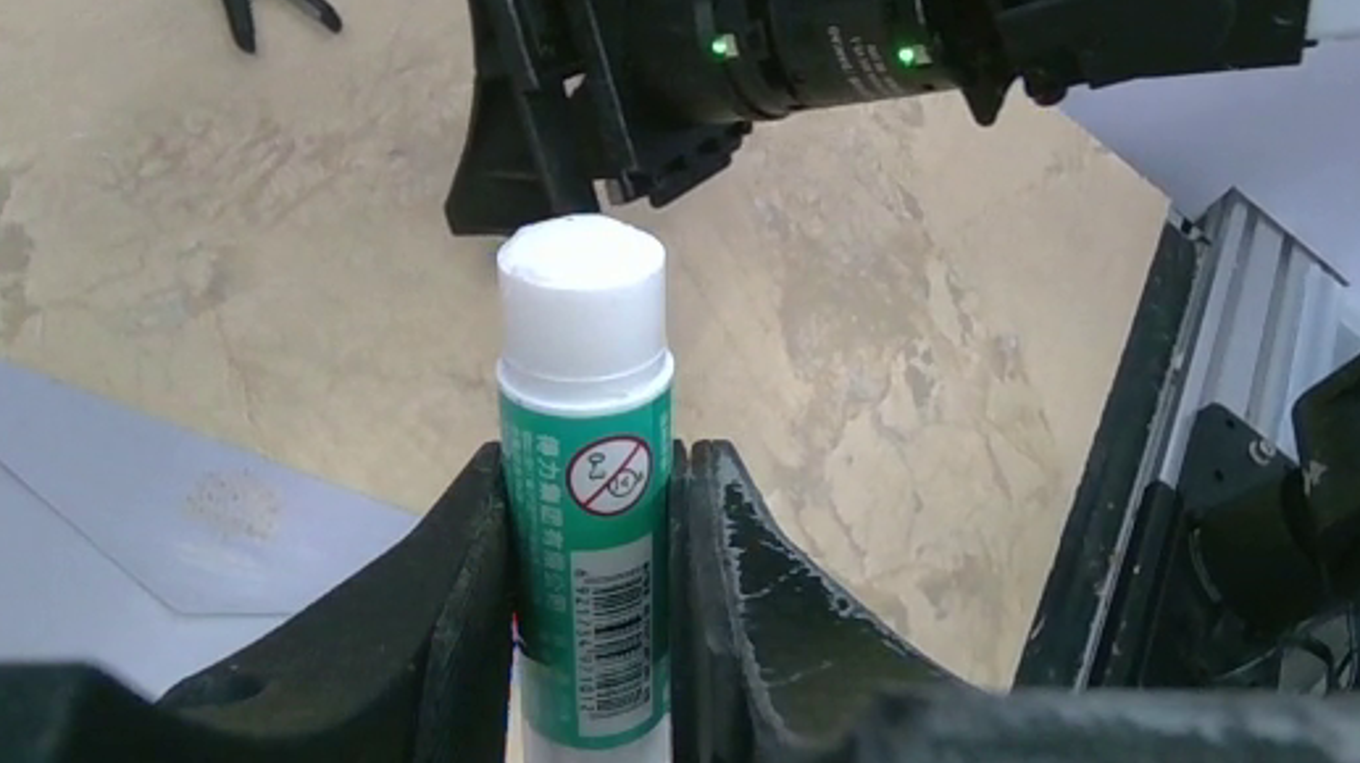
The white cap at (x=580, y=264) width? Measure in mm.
around 16 mm

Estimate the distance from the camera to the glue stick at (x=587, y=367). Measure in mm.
around 116 mm

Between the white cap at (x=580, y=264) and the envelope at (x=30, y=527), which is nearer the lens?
the white cap

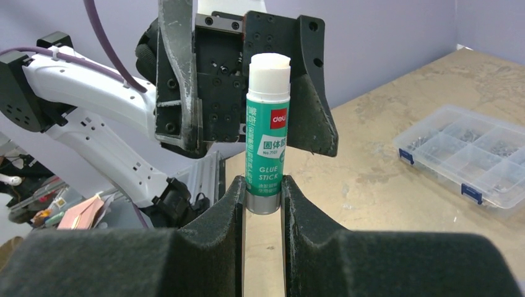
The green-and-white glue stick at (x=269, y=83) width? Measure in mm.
around 18 mm

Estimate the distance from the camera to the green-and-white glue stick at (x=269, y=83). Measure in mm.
around 109 mm

